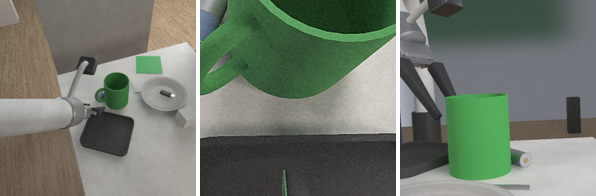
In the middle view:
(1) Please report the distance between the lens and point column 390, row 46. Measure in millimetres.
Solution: 260 millimetres
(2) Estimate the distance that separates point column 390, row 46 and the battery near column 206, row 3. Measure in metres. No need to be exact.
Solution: 0.12 metres
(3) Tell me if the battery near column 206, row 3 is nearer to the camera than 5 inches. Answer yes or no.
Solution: No
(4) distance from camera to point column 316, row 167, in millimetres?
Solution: 231 millimetres
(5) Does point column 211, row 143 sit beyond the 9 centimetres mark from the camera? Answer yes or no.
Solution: Yes
